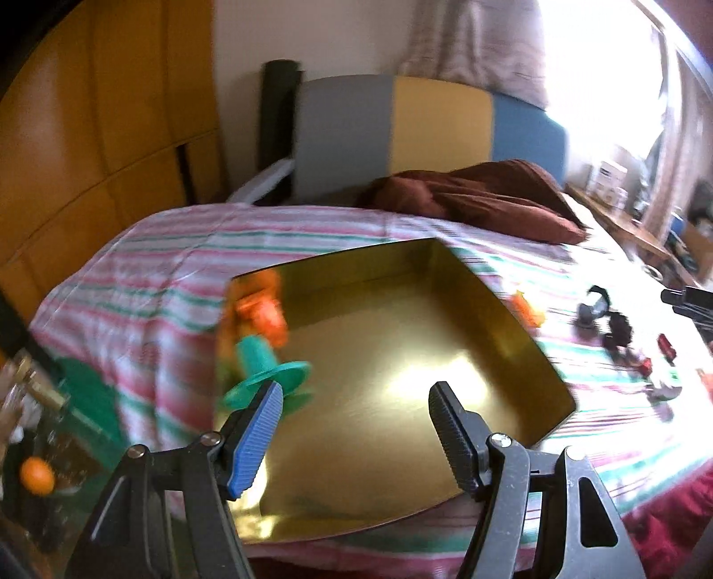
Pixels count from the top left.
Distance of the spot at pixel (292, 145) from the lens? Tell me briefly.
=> 917 mm.
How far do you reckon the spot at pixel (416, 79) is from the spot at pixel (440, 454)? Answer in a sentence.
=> I get 1118 mm.
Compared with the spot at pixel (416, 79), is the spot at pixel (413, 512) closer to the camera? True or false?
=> True
